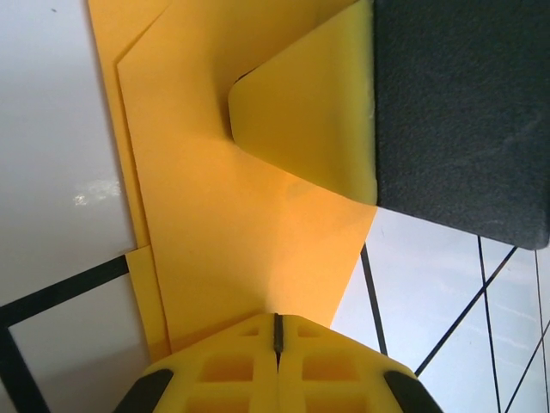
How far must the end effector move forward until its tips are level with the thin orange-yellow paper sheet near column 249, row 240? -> About 9 millimetres
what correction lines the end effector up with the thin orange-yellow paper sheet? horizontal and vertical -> Left: 8 millimetres, then up: 24 millimetres
